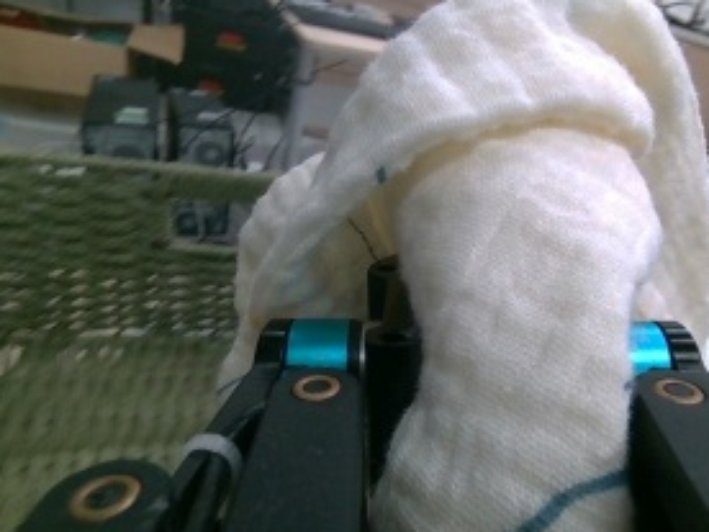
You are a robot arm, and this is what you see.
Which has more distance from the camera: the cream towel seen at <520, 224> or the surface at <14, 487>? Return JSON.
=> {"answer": "surface at <14, 487>"}
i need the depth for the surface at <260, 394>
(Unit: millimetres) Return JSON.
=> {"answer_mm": 78}
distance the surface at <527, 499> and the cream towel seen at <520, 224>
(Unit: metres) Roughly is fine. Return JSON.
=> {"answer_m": 0.03}
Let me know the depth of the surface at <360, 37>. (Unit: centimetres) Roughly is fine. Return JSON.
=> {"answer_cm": 150}
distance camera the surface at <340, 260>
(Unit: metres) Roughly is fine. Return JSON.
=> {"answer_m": 0.10}
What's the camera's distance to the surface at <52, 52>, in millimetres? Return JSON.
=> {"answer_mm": 2161}
